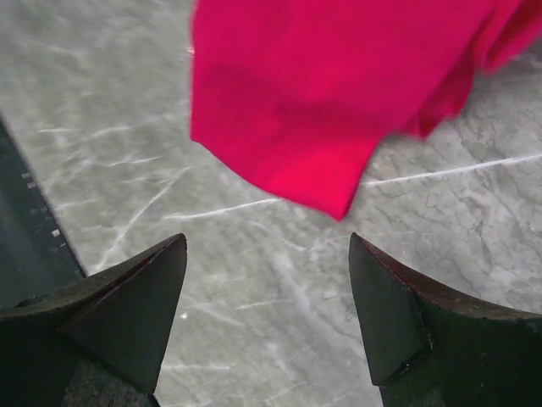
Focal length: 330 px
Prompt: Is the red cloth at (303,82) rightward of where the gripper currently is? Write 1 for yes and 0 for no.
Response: 1

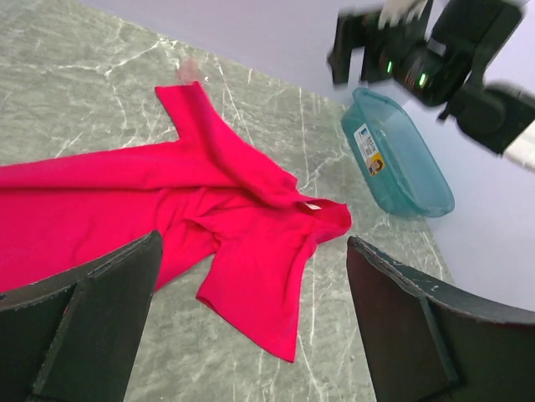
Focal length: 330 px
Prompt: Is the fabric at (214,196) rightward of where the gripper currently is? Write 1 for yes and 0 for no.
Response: 0

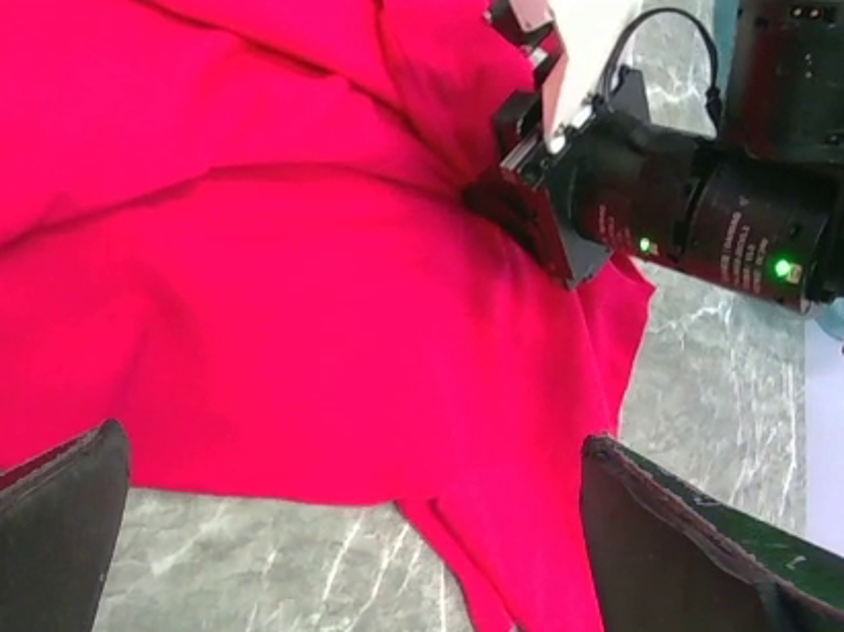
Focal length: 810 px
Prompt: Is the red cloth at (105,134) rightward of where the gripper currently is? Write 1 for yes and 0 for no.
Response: 0

